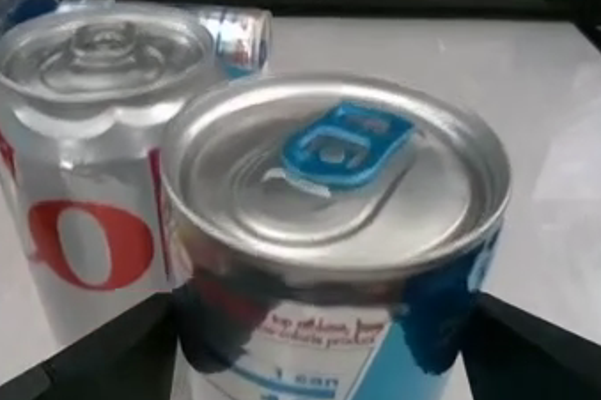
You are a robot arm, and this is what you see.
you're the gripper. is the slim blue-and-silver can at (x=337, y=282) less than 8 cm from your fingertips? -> yes
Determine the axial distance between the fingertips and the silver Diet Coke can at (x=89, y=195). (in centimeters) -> 3.1
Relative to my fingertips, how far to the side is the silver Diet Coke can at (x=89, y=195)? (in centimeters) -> 5.0 left
